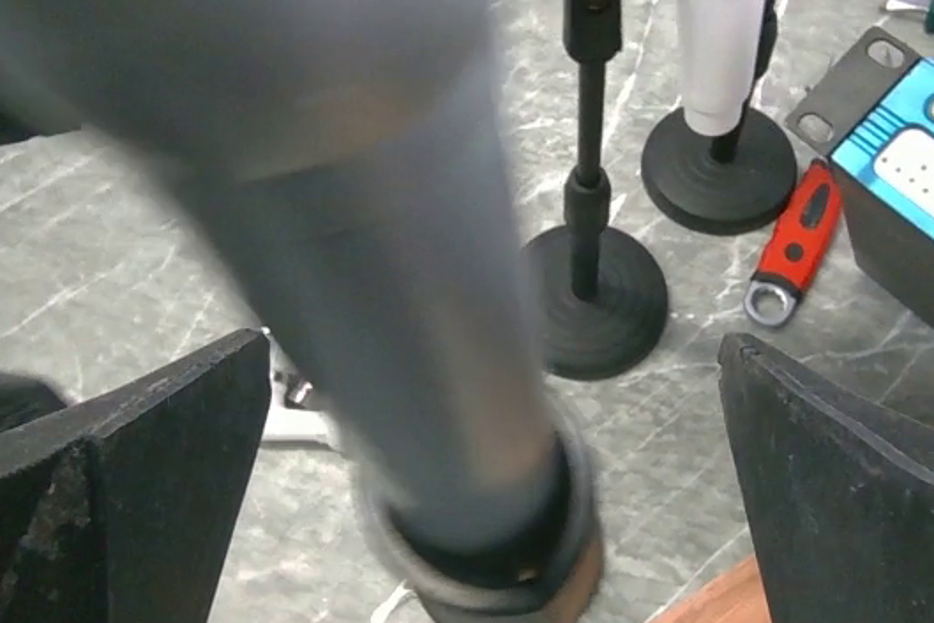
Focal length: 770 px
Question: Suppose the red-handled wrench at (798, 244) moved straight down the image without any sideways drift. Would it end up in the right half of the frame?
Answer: Yes

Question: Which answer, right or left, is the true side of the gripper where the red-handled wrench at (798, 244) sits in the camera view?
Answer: Right

